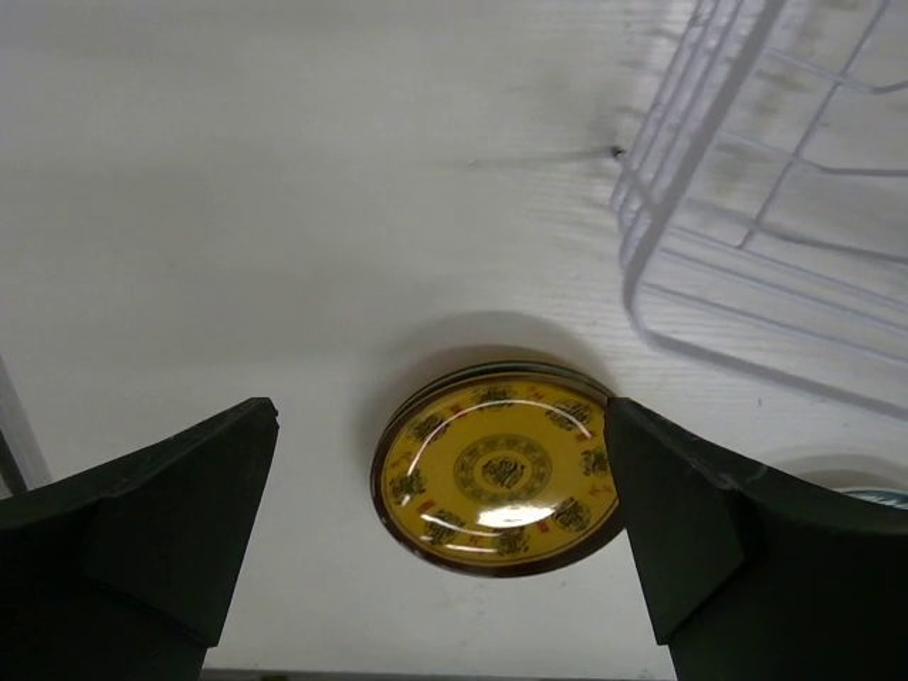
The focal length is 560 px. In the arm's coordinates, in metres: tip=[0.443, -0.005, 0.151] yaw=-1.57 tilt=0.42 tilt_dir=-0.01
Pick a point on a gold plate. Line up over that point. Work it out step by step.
Gold plate: at (497, 475)
Spot straight below the gripper: (445, 256)
Offset right in the picture ≈ 0.027 m
Offset up in the picture ≈ -0.126 m
Picture right, in the arm's axes = (cos(yaw), sin(yaw)) = (cos(-1.57), sin(-1.57)) = (0.001, -1.000)
Picture up, in the arm's axes = (-sin(yaw), cos(yaw)) = (1.000, 0.001)
Move = offset right × picture right + offset up × picture up = 0.027 × (0.001, -1.000) + (-0.126) × (1.000, 0.001) = (-0.126, -0.027) m
New position = tip + move = (0.443, -0.005) + (-0.126, -0.027) = (0.317, -0.032) m
Length of the move = √((-0.126)² + (-0.027)²) = 0.129 m
Lined up before the move (within 0.02 m)? 0.129 ≥ 0.02, so no
